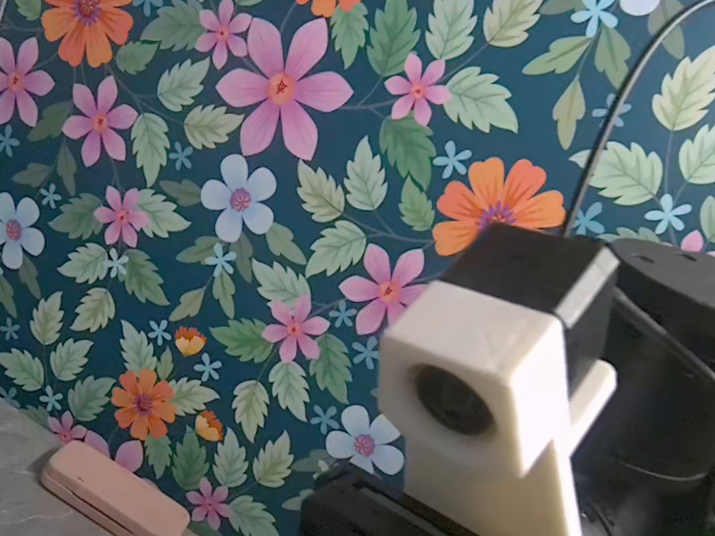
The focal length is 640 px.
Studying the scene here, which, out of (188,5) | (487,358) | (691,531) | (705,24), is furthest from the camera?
(188,5)

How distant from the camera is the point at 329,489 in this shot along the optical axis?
202 mm

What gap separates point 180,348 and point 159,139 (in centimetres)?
23.0

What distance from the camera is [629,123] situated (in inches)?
26.55

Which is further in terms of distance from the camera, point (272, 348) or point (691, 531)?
point (272, 348)

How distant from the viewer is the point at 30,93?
742 millimetres

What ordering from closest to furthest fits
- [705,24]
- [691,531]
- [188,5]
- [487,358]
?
[487,358] < [691,531] < [705,24] < [188,5]

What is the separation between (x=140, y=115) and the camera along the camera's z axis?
729 mm

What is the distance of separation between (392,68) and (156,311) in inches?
14.29

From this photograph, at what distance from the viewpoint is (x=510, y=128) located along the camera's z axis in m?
0.683

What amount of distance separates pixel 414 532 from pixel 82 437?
0.715 metres

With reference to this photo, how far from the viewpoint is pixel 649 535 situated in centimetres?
25.0

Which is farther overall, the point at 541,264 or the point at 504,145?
the point at 504,145

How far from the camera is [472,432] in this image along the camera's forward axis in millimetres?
151

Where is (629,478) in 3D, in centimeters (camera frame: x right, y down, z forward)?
(8.6, 6.6, 22.6)

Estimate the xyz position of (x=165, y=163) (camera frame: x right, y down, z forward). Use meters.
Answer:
(-0.224, -0.111, 0.730)

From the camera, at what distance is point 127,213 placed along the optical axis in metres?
0.741

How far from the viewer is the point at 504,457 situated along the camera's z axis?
0.148 m

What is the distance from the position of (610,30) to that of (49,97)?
58.9cm

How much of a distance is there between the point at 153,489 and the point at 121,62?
45.6cm

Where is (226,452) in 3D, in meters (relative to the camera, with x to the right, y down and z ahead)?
(-0.164, 0.213, 0.757)

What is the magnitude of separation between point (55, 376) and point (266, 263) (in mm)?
321

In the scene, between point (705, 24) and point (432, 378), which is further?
point (705, 24)
